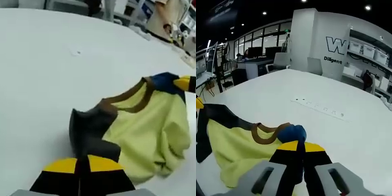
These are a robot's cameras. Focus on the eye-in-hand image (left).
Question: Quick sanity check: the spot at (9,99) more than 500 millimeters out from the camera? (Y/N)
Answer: N

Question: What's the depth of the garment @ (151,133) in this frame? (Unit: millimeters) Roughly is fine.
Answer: 263 millimeters

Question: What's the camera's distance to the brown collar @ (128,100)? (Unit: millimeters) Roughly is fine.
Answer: 334 millimeters

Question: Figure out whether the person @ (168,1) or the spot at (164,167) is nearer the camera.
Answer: the spot at (164,167)

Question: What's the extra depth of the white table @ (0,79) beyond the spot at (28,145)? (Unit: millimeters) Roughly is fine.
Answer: 65 millimeters

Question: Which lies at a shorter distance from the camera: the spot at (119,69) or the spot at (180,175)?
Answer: the spot at (180,175)

